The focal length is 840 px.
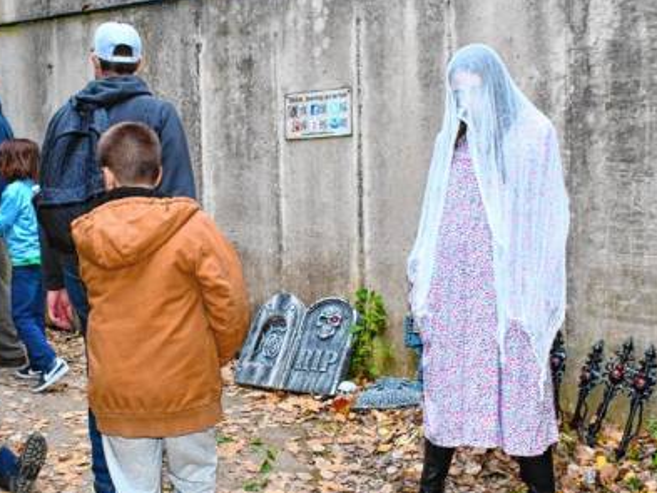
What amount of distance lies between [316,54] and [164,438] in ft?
12.2

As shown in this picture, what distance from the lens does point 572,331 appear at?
16.3 feet

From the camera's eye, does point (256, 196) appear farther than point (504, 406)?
Yes

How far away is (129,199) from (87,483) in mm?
2022

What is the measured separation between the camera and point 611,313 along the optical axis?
4772 mm

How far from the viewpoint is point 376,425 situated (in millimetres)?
5209

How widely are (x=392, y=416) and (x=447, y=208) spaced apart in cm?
201

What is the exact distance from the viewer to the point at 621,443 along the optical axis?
178 inches

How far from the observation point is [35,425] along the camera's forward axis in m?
5.09

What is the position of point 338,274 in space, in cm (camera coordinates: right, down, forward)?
(7, 20, 608)

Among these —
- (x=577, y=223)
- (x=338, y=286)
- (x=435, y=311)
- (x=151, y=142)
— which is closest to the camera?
(x=151, y=142)

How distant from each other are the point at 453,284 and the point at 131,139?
4.97 feet

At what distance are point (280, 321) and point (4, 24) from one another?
13.3ft

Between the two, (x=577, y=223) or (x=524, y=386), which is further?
(x=577, y=223)

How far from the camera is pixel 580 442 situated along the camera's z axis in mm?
4669

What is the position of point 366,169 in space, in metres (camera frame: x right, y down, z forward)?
(0.26, -0.54, 5.89)

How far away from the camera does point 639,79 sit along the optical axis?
4.61 meters

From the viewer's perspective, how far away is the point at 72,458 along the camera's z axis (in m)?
4.64

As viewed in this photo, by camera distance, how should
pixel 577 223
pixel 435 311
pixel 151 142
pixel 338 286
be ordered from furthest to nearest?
pixel 338 286 > pixel 577 223 > pixel 435 311 > pixel 151 142

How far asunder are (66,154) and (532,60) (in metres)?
2.85

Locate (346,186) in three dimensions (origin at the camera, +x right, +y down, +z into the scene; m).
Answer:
(0.13, -0.43, 5.98)

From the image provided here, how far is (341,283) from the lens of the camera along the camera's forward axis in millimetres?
6076
